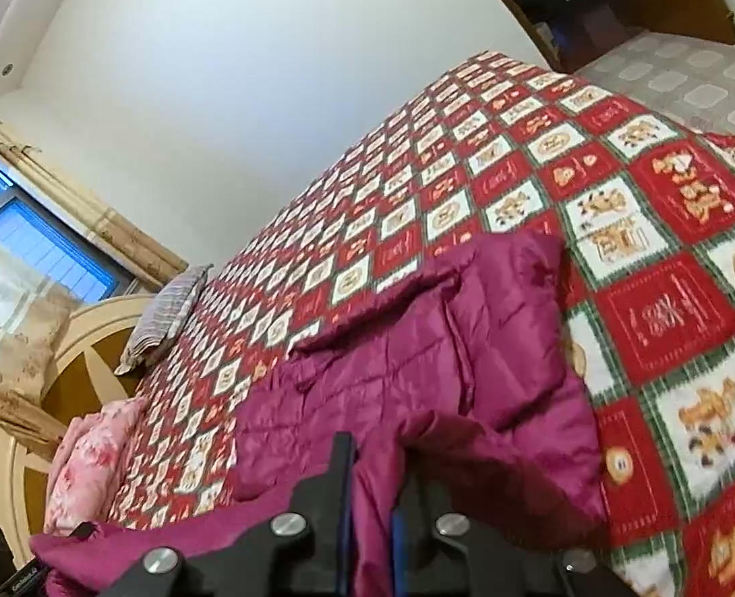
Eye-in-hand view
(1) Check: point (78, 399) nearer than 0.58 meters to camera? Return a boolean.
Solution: False
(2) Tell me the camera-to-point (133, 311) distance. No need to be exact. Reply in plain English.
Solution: It's 1.9 meters away.
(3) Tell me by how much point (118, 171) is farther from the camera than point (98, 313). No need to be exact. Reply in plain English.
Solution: Looks like 0.6 meters.
